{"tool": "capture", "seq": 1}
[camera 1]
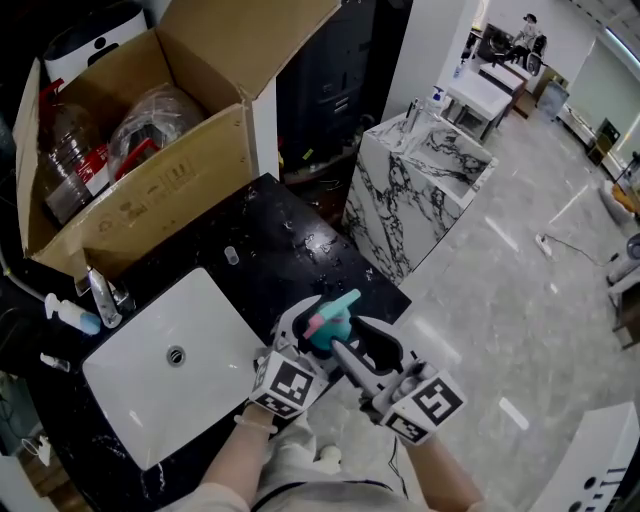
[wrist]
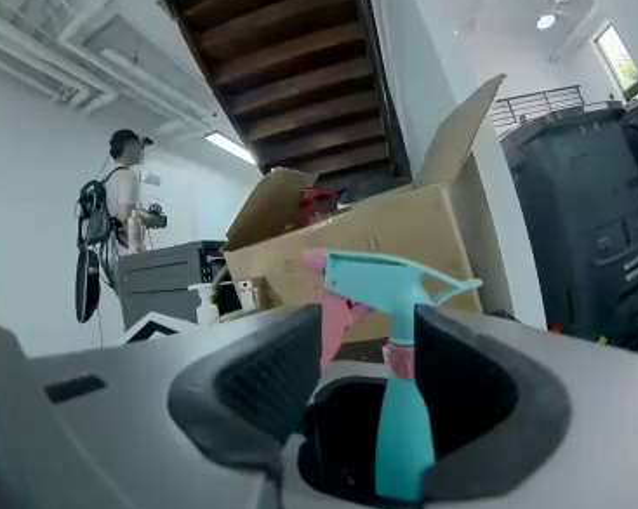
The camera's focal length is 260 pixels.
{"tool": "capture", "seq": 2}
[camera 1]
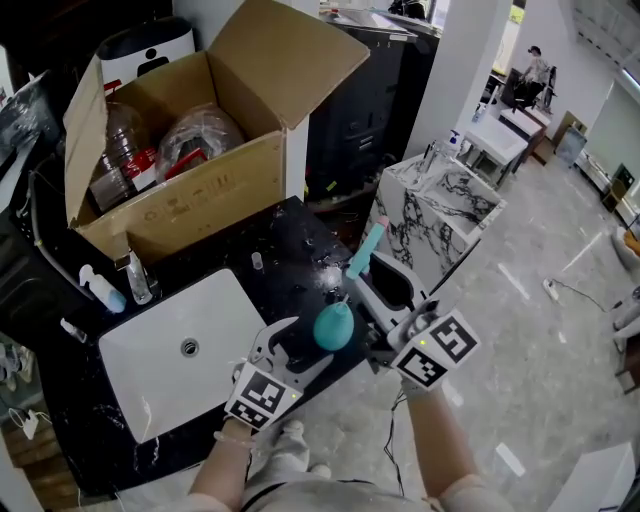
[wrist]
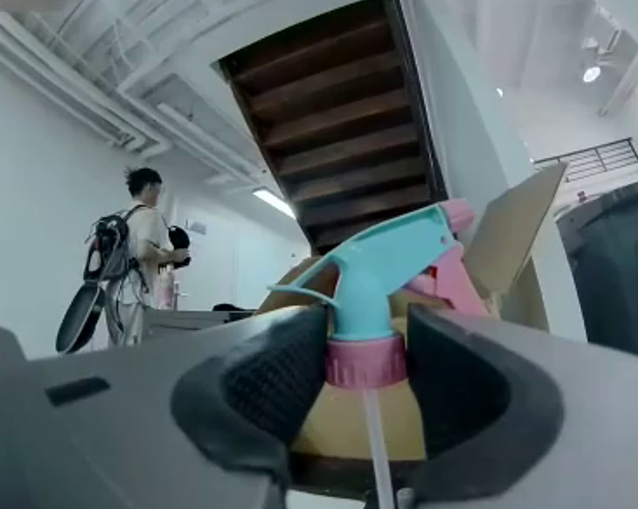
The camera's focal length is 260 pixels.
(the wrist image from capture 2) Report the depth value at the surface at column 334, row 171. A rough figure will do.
The depth is 2.0 m.
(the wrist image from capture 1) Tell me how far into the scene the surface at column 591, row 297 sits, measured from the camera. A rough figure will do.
Maybe 0.6 m.
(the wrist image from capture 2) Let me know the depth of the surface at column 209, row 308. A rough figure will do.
3.1 m, roughly.
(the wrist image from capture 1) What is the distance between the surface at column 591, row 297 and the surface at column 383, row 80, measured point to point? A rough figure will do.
Straight line: 1.9 m.
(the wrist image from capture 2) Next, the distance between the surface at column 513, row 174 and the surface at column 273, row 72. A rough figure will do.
Roughly 1.6 m.
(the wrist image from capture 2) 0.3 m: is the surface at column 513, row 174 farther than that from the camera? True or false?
true
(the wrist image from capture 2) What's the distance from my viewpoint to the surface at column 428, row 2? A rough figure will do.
It's roughly 0.8 m from the lens.
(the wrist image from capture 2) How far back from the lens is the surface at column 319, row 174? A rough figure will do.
The camera is 2.1 m from the surface at column 319, row 174.
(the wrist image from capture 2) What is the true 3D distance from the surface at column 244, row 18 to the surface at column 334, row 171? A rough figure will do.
About 1.3 m.
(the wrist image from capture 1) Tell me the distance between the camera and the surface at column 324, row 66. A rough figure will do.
Estimated at 1.6 m.
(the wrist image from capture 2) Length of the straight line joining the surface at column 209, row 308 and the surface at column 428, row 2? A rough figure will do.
roughly 3.4 m
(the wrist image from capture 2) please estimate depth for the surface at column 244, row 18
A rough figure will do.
1.1 m from the camera.
